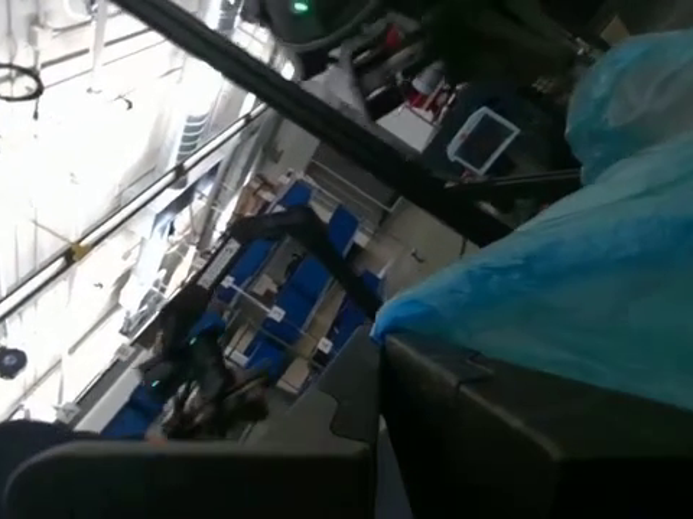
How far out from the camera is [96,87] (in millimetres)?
3233

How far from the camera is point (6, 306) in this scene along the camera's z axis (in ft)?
8.908

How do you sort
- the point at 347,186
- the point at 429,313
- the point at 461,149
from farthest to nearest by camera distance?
the point at 347,186, the point at 461,149, the point at 429,313

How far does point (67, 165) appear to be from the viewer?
3.389 m

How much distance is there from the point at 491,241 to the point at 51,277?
10.186 feet

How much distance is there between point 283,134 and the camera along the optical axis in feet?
15.887

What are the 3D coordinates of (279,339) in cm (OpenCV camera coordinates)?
(-53.8, 63.8, 370.2)

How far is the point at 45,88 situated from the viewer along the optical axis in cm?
287.5

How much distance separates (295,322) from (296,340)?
6.01 inches

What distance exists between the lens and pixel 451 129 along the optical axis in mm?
2421

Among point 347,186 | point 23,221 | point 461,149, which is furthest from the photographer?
point 347,186

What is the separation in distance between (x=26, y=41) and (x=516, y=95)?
9.065ft

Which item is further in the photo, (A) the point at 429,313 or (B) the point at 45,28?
(B) the point at 45,28

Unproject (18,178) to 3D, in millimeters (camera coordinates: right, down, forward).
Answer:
(-2215, -550, 3050)

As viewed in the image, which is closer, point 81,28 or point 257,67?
point 257,67

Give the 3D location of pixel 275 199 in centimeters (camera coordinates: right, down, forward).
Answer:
(-71.0, -59.0, 459.8)

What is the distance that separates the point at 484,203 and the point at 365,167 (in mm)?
156

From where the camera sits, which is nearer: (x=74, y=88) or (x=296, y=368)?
(x=74, y=88)

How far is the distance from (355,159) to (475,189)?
0.505 feet

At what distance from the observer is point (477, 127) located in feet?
7.625

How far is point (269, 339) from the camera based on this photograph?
3.686 meters

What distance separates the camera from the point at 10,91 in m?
2.577

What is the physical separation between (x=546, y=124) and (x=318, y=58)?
2366mm
